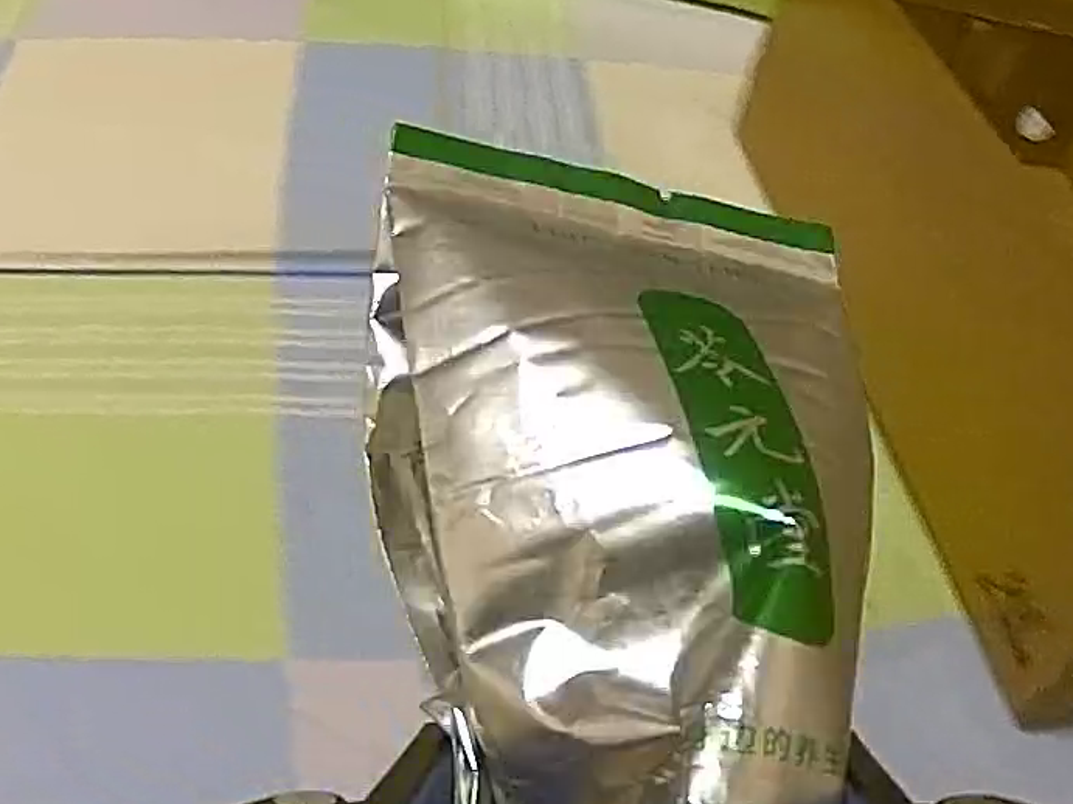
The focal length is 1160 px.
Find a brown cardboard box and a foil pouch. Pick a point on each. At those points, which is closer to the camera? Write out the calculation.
Brown cardboard box: at (1059, 497), depth ~ 33.7 cm
Foil pouch: at (620, 469), depth ~ 14.0 cm
Depths: 14.0 < 33.7
Closer: foil pouch
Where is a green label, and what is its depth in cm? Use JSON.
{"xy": [749, 441], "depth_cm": 14.5}
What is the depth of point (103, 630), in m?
0.31
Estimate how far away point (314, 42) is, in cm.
52.8
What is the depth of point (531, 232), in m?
0.16
